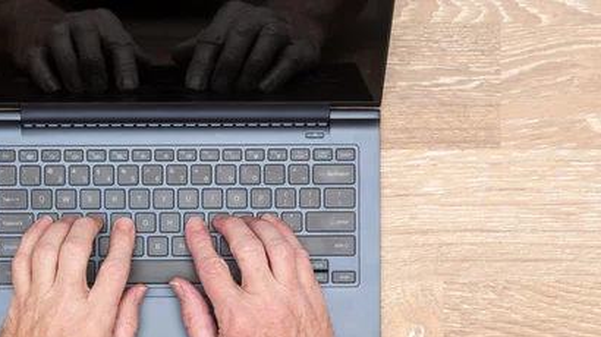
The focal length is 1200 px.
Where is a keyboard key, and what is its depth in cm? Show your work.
Pixel: (329, 245)
Opposite edges: (299, 241), (355, 246)
Apparent size = sqrt((355 - 299)^2 + (246 - 241)^2) = 56 px
Real size: about 4.2 cm
Distance = focal length * real size / apparent size = 1200 * 4.2 / 56 = 90.0 cm
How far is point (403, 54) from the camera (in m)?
0.924
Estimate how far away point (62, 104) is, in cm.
89.7
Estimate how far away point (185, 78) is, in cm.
88.3
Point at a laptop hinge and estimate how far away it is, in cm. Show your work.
Pixel: (176, 116)
Opposite edges: (21, 116), (329, 113)
Apparent size = sqrt((329 - 21)^2 + (116 - 113)^2) = 308 px
Real size: about 23.1 cm
Distance = focal length * real size / apparent size = 1200 * 23.1 / 308 = 90.0 cm
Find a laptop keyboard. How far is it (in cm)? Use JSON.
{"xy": [181, 200], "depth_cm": 90.9}
